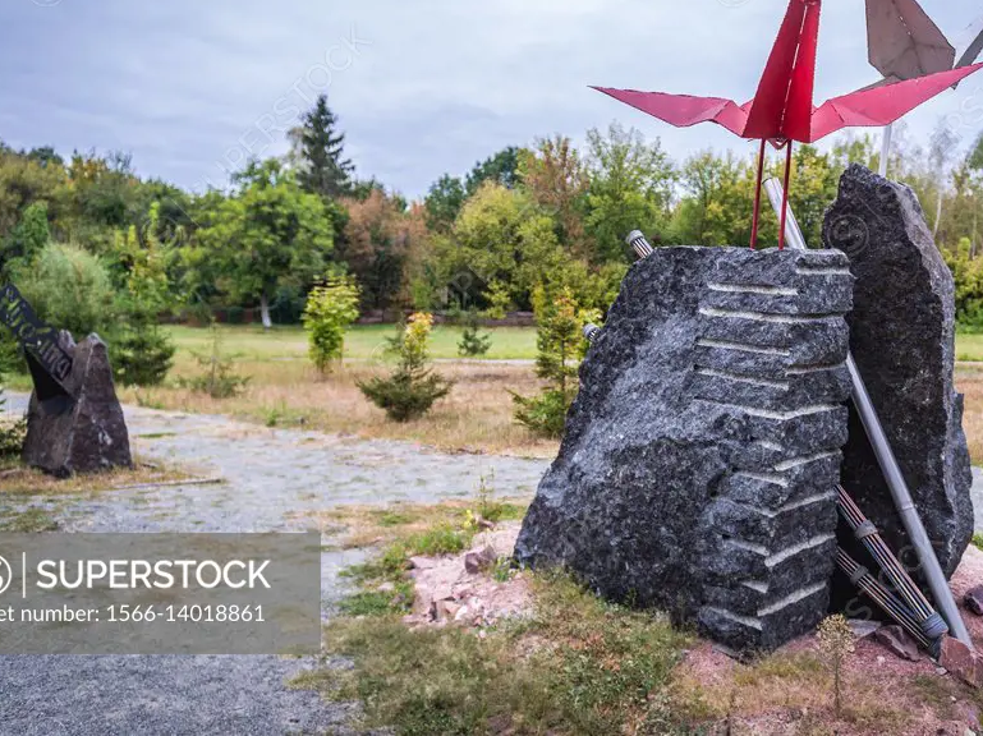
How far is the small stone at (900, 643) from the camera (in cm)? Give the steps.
Edges: (878, 625), (919, 660)
True size ≈ 26.5 cm
Apparent size = √((919 - 878)² + (660 - 625)²) = 54 px
Focal length ≈ 820 px
Distance = focal length × true size / apparent size = 820 × 26.5 / 54 = 402.4 cm
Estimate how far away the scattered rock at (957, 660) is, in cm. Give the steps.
Edges: (940, 646), (981, 674)
True size ≈ 22.8 cm
Apparent size = √((981 - 940)² + (674 - 646)²) = 50 px
Distance = focal length × true size / apparent size = 820 × 22.8 / 50 = 373.9 cm
